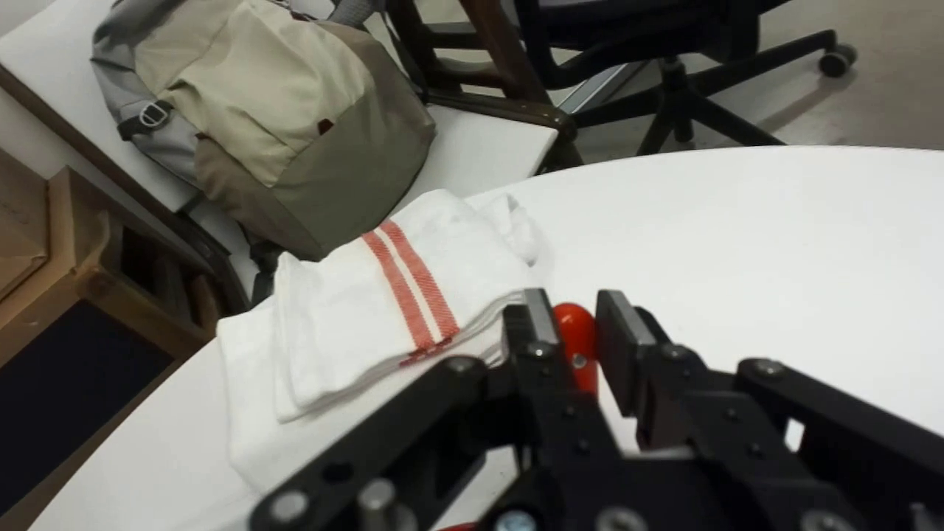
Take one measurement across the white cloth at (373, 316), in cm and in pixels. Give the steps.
Physical span ≈ 20.4 cm
Opposite edges: (228, 399), (532, 227)
Span in pixels = √((532 - 228)² + (399 - 227)²) = 349 px
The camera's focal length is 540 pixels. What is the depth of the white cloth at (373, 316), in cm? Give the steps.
Depth = focal length × physical span / span in pixels = 540 × 20.4 / 349 = 31.6 cm
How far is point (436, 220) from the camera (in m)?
0.35
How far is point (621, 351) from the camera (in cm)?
14.7
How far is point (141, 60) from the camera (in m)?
0.78
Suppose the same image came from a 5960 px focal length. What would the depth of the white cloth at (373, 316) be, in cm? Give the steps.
Depth = focal length × physical span / span in pixels = 5960 × 20.4 / 349 = 348.4 cm
